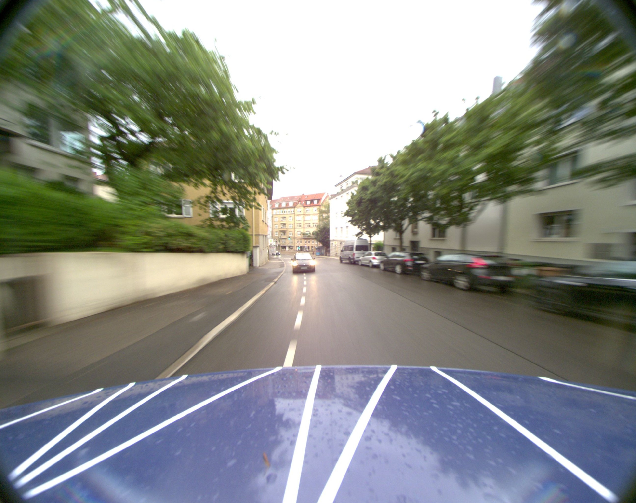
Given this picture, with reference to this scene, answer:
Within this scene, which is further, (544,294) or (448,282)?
(448,282)

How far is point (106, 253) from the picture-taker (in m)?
6.24

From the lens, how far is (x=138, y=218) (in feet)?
20.7

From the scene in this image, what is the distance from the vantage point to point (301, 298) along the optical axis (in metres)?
8.08

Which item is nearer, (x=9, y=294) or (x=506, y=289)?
(x=9, y=294)

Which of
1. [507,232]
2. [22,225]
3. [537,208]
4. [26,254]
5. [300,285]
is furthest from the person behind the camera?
[507,232]

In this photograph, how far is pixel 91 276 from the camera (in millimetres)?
4880

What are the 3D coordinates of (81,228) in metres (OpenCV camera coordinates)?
(-6.47, -0.68, 6.09)

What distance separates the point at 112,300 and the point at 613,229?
17.5 metres

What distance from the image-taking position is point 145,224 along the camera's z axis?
6431 millimetres

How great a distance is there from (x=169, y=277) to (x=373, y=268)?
15.4m

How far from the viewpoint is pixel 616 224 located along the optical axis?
9.01 meters

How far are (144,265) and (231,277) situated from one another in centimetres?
621

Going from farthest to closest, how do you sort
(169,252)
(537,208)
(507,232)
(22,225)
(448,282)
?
1. (507,232)
2. (537,208)
3. (448,282)
4. (169,252)
5. (22,225)

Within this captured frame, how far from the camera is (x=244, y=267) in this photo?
14471 millimetres

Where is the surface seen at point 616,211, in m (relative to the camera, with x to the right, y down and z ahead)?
(12.02, -1.73, 9.02)

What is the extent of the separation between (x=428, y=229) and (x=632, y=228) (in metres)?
13.6

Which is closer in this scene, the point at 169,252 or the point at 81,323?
the point at 81,323

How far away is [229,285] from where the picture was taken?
10448 millimetres

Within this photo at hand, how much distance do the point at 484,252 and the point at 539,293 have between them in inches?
495

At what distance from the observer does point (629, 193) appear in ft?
28.5

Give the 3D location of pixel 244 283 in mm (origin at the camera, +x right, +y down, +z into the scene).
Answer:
(-3675, 1469, 11004)

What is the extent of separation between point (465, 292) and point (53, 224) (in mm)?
12166
